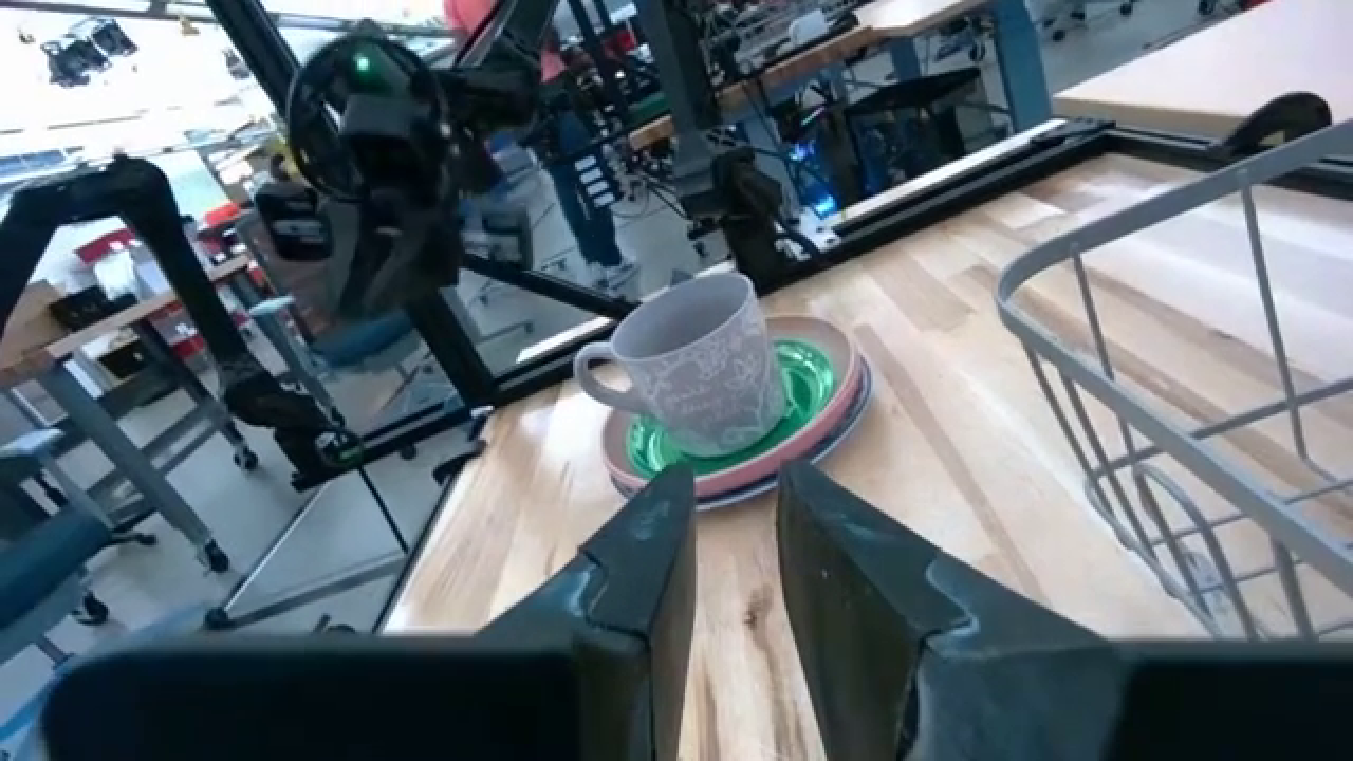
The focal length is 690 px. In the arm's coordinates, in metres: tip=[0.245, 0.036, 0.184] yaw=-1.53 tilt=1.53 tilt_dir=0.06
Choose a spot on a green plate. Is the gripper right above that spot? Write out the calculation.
Green plate: at (798, 402)
Where the gripper would land: below the picture
Gap right in the picture ≈ 0.007 m
Gap up in the picture ≈ 0.338 m
Picture right, in the arm's axes = (cos(yaw), sin(yaw)) = (cos(-1.53), sin(-1.53)) = (0.041, -0.999)
Picture up, in the arm's axes = (-sin(yaw), cos(yaw)) = (0.999, 0.041)
Move = gap right * picture right + gap up * picture up = 0.007 * (0.041, -0.999) + 0.338 * (0.999, 0.041) = (0.338, 0.007) m
Target = tip + move = (0.245, 0.036) + (0.338, 0.007) = (0.583, 0.043) m
Distance to move = sqrt(0.338^2 + 0.007^2) = 0.338 m
Lined up (within 0.02 m)? 0.338 >= 0.02, so no
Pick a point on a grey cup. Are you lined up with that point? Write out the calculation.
Grey cup: at (690, 364)
Where the gripper would land: below the picture
Gap right in the picture ≈ -0.043 m
Gap up in the picture ≈ 0.294 m
Picture right, in the arm's axes = (cos(yaw), sin(yaw)) = (cos(-1.53), sin(-1.53)) = (0.041, -0.999)
Picture up, in the arm's axes = (-sin(yaw), cos(yaw)) = (0.999, 0.041)
Move = gap right * picture right + gap up * picture up = -0.043 * (0.041, -0.999) + 0.294 * (0.999, 0.041) = (0.292, 0.055) m
Target = tip + move = (0.245, 0.036) + (0.292, 0.055) = (0.537, 0.091) m
Distance to move = sqrt(0.292^2 + 0.055^2) = 0.297 m
Lined up (within 0.02 m)? 0.297 >= 0.02, so no
